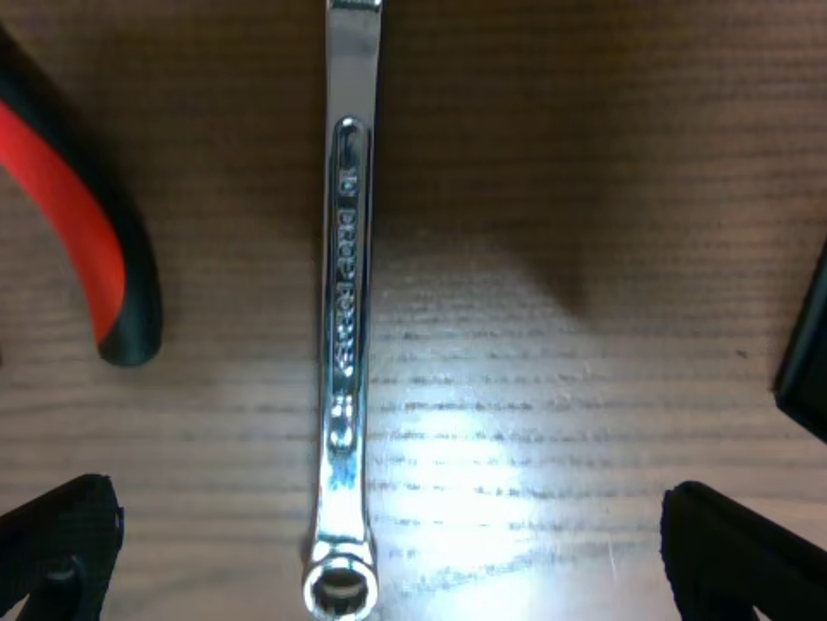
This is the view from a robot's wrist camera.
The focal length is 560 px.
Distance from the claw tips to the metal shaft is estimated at 5.2 centimetres.
